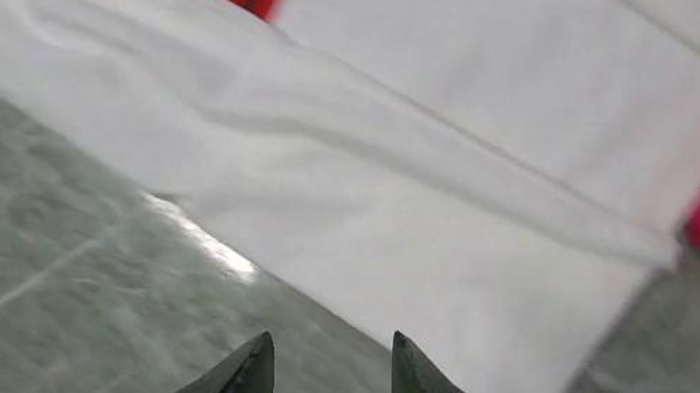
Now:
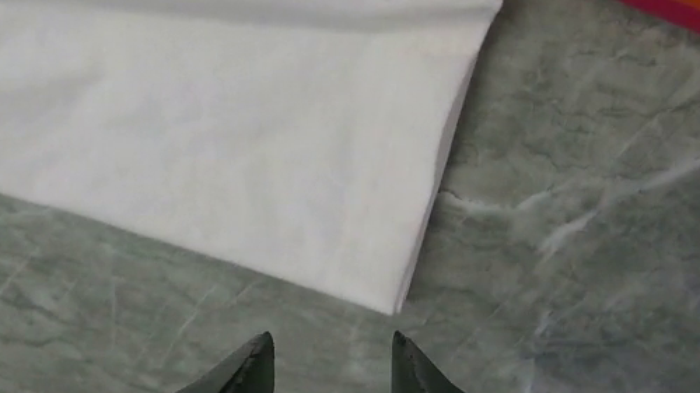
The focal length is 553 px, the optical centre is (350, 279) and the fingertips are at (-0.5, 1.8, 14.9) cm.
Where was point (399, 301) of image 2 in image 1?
out of view
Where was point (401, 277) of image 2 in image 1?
out of view
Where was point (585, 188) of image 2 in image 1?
[682, 388]
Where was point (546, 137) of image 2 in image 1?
[665, 350]
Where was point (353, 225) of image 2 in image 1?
[519, 366]
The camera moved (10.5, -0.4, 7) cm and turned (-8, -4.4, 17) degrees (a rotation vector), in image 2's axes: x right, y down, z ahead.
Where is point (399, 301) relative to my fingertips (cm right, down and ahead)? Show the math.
Match in image 1: out of view, so can't triangulate
Depth by eye ≈ 19.6 cm
Right of the camera = (x − centre x) × depth ÷ focal length = (399 − 350) × 19.6 ÷ 553 = 1.7 cm
Down from the camera = (y − centre y) × depth ÷ focal length = (301 − 279) × 19.6 ÷ 553 = 0.8 cm
Offset = (right, down, depth) − fingertips = (1.7, 0.8, 19.6) − (-0.5, 1.8, 14.9) = (2.2, -1.0, 4.7) cm
If I closed now, would that point be between the fingertips? no
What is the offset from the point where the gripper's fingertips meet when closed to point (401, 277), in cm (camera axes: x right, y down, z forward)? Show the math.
Match in image 1: out of view, so can't triangulate
Depth by eye ≈ 19.7 cm
Right of the camera = (x − centre x) × depth ÷ focal length = (401 − 350) × 19.7 ÷ 553 = 1.8 cm
Down from the camera = (y − centre y) × depth ÷ focal length = (277 − 279) × 19.7 ÷ 553 = -0.1 cm
Offset = (right, down, depth) − fingertips = (1.8, -0.1, 19.7) − (-0.5, 1.8, 14.9) = (2.3, -1.9, 4.8) cm
If I closed now, would that point be between the fingertips? no
